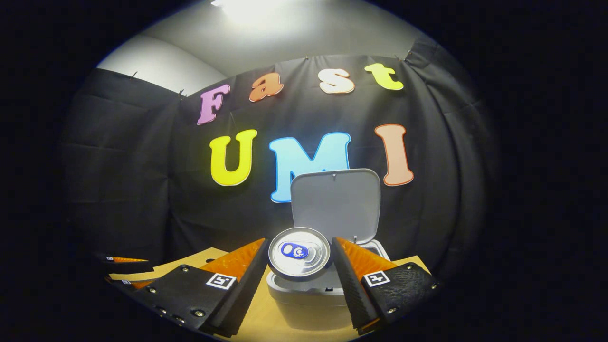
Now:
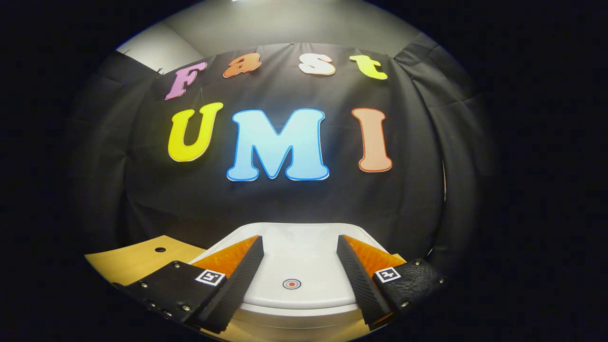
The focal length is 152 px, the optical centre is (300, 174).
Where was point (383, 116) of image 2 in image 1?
[403, 130]
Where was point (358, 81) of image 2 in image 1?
[377, 96]
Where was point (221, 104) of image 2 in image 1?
[255, 131]
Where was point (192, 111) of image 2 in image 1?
[228, 138]
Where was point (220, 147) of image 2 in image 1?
[261, 173]
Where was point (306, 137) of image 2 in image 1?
[336, 161]
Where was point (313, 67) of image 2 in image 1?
[333, 85]
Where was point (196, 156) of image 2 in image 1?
[240, 181]
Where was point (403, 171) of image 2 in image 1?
[423, 181]
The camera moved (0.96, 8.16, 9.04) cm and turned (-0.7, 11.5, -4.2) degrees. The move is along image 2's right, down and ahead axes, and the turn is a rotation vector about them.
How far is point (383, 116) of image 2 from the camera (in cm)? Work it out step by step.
Match in image 1: (403, 130)
Lens distortion: too large to triangulate
Depth by eye: about 55.3 cm
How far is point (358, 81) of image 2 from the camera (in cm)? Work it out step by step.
Match in image 1: (377, 96)
Lens distortion: too large to triangulate
Depth by eye: about 56.2 cm
